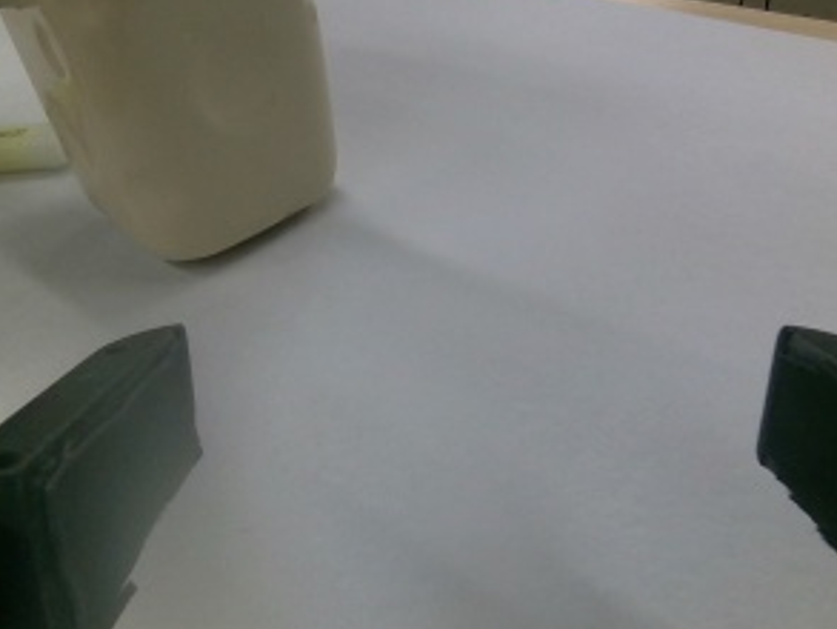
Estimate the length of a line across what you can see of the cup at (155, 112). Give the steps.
Real size ≈ 9.1 cm
Edge pixels: (47, 112), (329, 112)
Size in the image = 329 - 47 = 282 px
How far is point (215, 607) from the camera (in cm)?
13.2
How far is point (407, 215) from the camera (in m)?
0.237
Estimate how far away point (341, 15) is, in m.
0.415
